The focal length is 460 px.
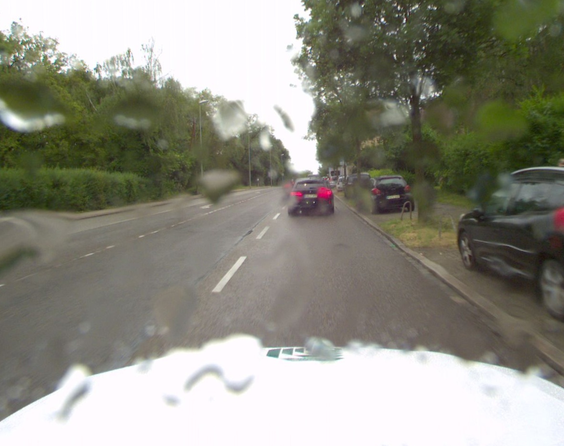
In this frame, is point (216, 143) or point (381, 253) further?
point (216, 143)

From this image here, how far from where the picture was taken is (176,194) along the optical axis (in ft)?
150

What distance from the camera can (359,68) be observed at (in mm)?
10661

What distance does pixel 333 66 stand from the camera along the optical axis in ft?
36.0

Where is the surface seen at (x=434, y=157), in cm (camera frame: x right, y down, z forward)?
(843, -360, 2478)

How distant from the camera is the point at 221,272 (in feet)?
25.2

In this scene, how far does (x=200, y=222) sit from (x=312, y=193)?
4.38 m

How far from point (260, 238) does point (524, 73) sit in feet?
55.1

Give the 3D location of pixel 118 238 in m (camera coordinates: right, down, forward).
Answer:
(-4.48, 0.37, 13.00)

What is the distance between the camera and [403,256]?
8.62m

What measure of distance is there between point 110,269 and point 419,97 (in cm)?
854

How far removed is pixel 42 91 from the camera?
40.9 m

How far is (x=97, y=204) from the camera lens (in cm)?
2910

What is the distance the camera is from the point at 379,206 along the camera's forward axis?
58.0 feet

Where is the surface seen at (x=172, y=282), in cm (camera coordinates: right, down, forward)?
(-163, 84, 715)

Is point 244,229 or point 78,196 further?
point 78,196

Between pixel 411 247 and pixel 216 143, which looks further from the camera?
pixel 216 143

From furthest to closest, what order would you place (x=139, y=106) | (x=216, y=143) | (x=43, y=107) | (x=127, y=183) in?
(x=216, y=143) > (x=43, y=107) > (x=139, y=106) > (x=127, y=183)

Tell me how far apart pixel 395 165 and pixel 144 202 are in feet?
64.4

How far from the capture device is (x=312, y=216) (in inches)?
705

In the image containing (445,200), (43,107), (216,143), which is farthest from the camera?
(216,143)

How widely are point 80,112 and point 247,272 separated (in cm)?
4188

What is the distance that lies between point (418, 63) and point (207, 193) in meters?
48.2
